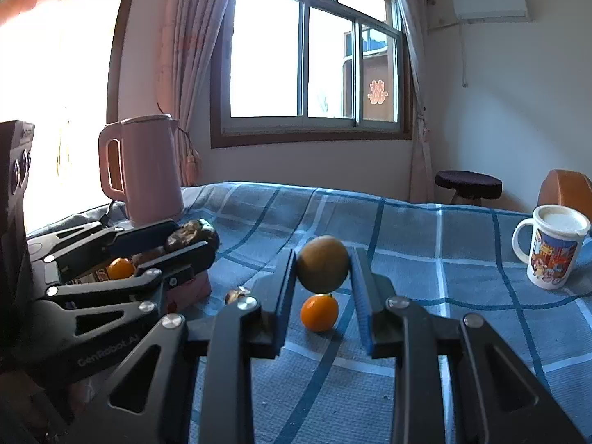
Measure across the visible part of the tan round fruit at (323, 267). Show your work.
Actual span ≈ 2.8 cm
Opposite edges: (323, 235), (323, 293)
Span in the image = 293 − 235 = 58 px
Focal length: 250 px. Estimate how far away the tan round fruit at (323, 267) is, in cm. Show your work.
Depth = focal length × actual span ÷ span in the image = 250 × 2.8 ÷ 58 = 12.1 cm
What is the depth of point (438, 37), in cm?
208.7
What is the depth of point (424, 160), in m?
2.307
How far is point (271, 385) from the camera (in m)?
0.148
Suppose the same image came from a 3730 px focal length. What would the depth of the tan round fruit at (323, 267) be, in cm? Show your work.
Depth = focal length × actual span ÷ span in the image = 3730 × 2.8 ÷ 58 = 180.1 cm
